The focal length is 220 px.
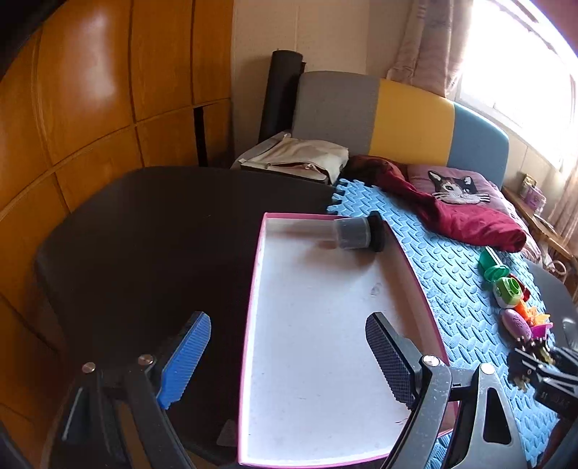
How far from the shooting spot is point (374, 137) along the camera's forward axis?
33.08 inches

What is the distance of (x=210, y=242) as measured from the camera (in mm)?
334

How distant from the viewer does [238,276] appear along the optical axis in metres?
0.283

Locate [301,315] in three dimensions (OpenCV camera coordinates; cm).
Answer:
(1.5, 6.7, 22.6)

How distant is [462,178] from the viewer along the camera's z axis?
659 millimetres

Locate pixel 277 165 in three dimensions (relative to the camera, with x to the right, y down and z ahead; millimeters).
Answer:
(-27, -253, 617)

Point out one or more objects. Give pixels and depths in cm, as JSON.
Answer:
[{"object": "black lid", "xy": [377, 232], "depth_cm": 27.2}]

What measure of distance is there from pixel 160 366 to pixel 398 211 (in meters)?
0.455

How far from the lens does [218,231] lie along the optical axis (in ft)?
1.165

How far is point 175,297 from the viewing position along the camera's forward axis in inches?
9.93

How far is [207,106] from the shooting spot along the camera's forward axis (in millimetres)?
970

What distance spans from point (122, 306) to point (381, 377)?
323mm

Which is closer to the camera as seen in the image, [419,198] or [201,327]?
[201,327]

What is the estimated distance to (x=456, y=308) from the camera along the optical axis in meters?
0.234

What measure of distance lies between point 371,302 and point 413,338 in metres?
0.067

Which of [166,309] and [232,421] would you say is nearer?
[232,421]

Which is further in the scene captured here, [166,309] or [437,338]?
[166,309]

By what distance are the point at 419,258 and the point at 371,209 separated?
0.141 m
